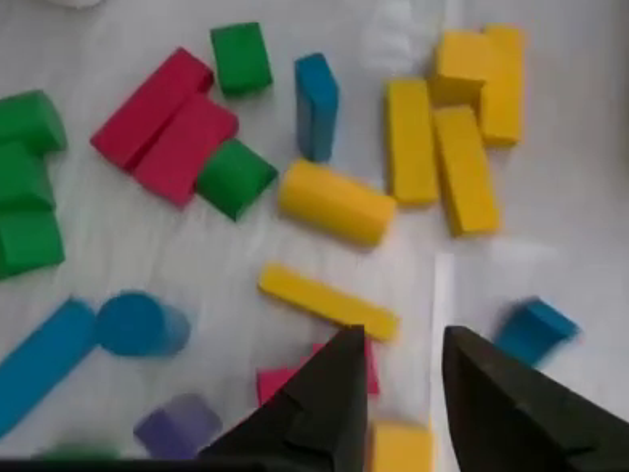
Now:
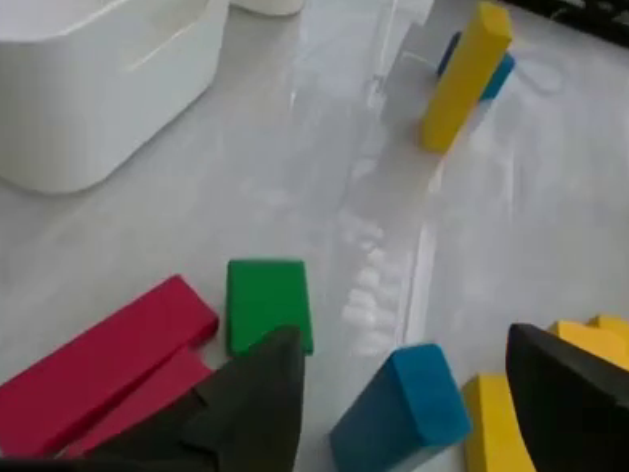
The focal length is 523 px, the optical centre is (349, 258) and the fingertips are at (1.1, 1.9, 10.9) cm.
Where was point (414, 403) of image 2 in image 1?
[318, 102]
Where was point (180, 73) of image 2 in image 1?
out of view
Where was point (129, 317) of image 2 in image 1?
[156, 82]
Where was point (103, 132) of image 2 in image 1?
out of view
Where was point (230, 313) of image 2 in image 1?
[219, 67]
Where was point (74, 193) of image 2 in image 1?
[95, 5]
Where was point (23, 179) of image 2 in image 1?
out of view
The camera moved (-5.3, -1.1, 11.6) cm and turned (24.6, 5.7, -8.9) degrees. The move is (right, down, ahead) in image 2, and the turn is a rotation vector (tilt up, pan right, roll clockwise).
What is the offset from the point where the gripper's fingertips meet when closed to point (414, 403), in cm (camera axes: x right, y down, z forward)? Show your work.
In image 1: (318, 102)
Lens distortion: small
Corrected for the turn = (318, 102) rotated by (-24.6, -5.7, 8.9) degrees = (273, 323)
Disparity in x = 273 - 414 = -141 px
Pixels from centre = 273 - 349 = -76 px
Depth = (focal length * move right - pixels from centre * move ahead) / disparity = (523 * (-5.3) - (-76) * 11.6) / (-141) = (-2771.9 - (-881.6)) / (-141) = -1890.3 / (-141) = 13.4 cm
Right of the camera = (x - centre x) * depth / focal length = (414 - 349) * 13.4 / 523 = 1.7 cm
Down from the camera = (y - centre y) * depth / focal length = (403 - 258) * 13.4 / 523 = 3.7 cm
Offset = (right, down, depth) - fingertips = (1.7, 3.7, 13.4) - (1.1, 1.9, 10.9) = (0.6, 1.8, 2.5) cm
Between the fingers? no
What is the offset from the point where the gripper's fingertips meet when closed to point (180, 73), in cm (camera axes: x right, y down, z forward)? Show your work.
In image 1: out of view, so can't triangulate
Estimated depth ~ 23.4 cm
Right of the camera = (x - centre x) * depth / focal length = (180 - 349) * 23.4 / 523 = -7.6 cm
Down from the camera = (y - centre y) * depth / focal length = (73 - 258) * 23.4 / 523 = -8.3 cm
Offset = (right, down, depth) - fingertips = (-7.6, -8.3, 23.4) - (1.1, 1.9, 10.9) = (-8.7, -10.2, 12.5) cm
Between the fingers? no
